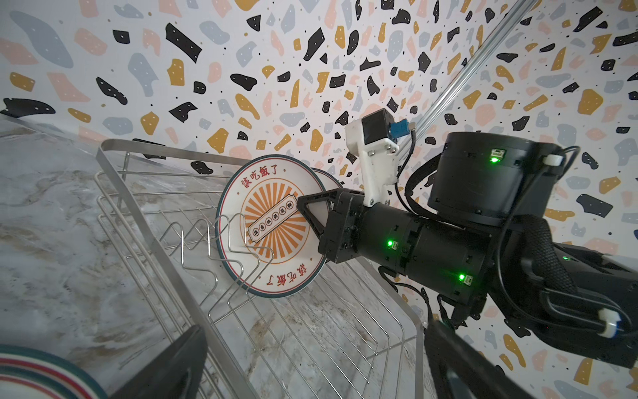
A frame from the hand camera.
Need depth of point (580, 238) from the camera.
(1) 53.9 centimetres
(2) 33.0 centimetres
1
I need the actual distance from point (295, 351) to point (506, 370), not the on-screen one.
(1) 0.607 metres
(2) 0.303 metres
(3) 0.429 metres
1
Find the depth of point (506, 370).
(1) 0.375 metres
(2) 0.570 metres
2
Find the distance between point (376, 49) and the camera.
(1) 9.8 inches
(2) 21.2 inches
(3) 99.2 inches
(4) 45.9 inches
2
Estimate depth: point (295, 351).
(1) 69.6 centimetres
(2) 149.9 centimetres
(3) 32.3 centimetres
3
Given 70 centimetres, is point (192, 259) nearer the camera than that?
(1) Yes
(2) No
1
